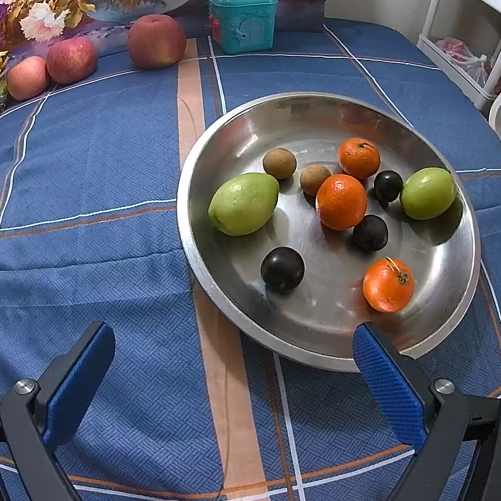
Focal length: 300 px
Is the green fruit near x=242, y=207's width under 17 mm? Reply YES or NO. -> NO
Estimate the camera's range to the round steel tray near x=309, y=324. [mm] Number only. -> 181
